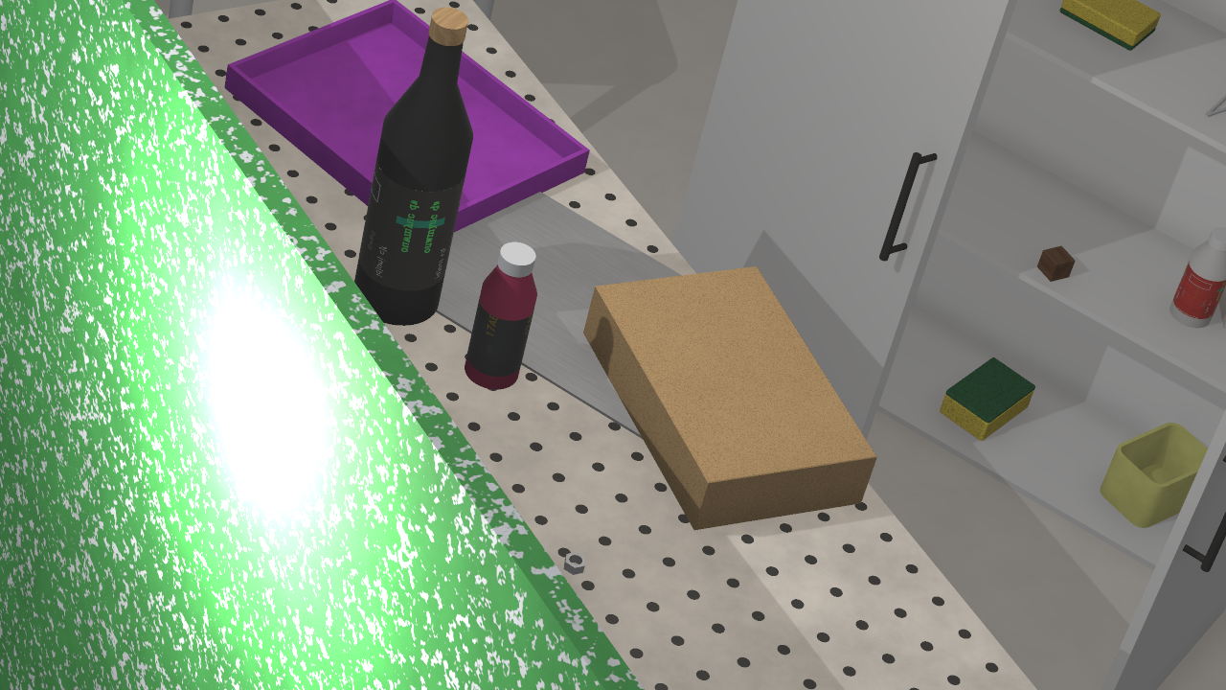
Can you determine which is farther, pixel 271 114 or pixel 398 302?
pixel 271 114

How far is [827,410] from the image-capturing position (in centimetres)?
256.2

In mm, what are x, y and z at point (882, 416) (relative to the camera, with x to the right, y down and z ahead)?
(352, 93, 3956)

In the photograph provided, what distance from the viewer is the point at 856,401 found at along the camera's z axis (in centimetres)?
374.6

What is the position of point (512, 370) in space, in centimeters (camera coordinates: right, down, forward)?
(-8.5, 2.2, 258.2)

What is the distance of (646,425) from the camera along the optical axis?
100.94 inches

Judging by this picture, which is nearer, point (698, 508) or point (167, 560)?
point (167, 560)

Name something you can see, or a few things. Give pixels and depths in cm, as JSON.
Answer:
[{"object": "tray", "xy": [361, 81], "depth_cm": 287.2}]

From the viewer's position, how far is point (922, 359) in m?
4.04

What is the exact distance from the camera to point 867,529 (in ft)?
8.36

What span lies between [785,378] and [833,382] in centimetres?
120.1

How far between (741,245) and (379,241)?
4.422ft

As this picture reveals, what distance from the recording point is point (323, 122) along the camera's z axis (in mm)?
2815

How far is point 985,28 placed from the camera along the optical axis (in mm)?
3373

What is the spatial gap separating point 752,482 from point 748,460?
19 mm

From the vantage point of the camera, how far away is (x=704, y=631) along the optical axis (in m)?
2.42

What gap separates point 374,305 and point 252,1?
1843 mm

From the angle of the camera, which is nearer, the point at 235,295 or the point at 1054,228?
the point at 235,295
